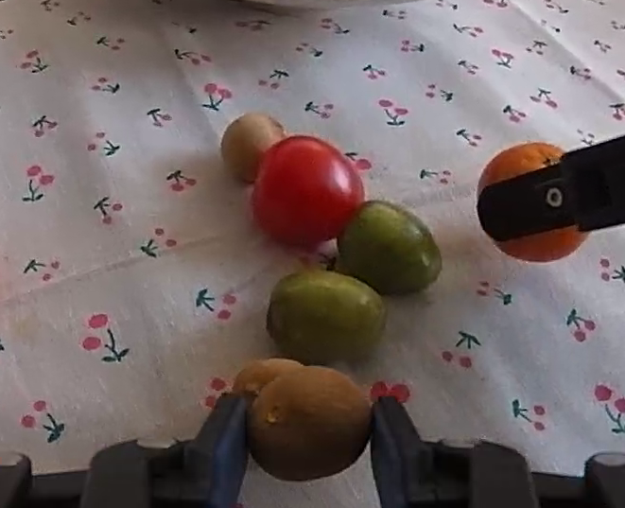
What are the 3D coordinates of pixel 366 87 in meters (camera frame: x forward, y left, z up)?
(0.316, -0.025, 0.076)

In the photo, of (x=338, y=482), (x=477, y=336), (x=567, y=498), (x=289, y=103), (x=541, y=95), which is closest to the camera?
(x=567, y=498)

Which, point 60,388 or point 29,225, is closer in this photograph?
point 60,388

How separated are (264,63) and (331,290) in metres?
0.15

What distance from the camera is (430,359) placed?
0.22m

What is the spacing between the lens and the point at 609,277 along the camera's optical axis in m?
0.25

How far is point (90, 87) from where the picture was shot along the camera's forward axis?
29.1cm

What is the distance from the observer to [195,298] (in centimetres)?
22.4

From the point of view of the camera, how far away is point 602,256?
25.8cm

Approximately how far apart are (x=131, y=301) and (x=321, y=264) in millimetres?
65

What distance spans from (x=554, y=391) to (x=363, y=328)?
6.8 cm

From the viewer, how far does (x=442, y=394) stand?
210mm

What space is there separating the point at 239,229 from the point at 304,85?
0.311ft

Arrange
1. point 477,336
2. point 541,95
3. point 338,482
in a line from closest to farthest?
point 338,482
point 477,336
point 541,95

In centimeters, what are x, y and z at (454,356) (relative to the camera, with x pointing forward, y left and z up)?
(22.0, -4.5, -3.3)

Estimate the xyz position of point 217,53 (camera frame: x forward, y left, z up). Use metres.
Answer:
(0.320, 0.044, 0.094)

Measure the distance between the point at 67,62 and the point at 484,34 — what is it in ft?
0.72

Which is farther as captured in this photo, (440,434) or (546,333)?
(546,333)

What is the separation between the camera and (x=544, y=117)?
31.3 cm

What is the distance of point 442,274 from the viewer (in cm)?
24.1

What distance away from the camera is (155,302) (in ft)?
0.73

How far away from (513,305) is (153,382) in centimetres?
12.3

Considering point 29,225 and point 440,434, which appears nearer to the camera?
point 440,434
